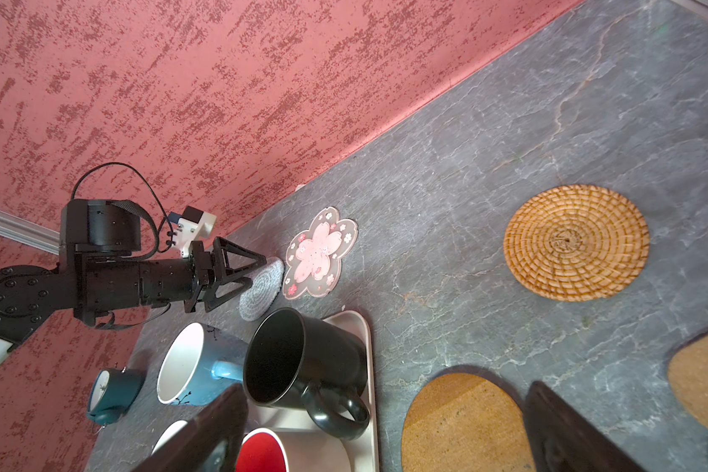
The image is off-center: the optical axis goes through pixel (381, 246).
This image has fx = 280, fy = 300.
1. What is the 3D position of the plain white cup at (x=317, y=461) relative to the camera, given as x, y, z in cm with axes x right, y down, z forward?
-5.4, 17.5, 24.1
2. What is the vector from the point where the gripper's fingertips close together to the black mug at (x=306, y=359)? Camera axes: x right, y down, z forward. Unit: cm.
-6.4, 4.3, 14.5
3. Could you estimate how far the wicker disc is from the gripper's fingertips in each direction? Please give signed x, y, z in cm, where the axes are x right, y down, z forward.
17.1, -5.6, 15.4
